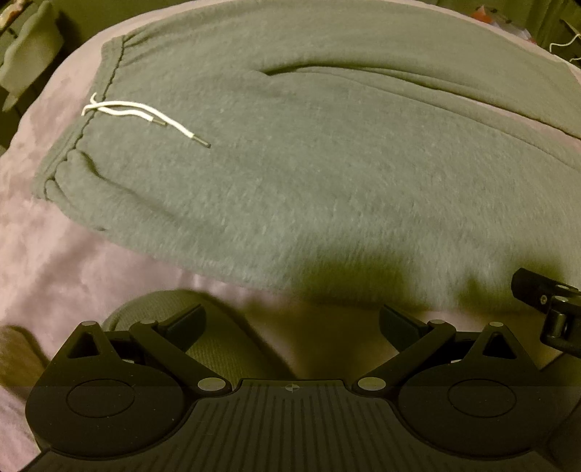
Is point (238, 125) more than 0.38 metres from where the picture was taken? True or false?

false

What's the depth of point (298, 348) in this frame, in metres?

approx. 0.218 metres

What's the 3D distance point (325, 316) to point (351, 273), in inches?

approx. 1.7 inches

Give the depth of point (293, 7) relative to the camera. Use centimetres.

approx. 30.9 centimetres

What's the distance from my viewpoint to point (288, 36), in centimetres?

approx. 27.3 centimetres

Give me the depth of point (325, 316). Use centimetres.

approx. 22.3 centimetres

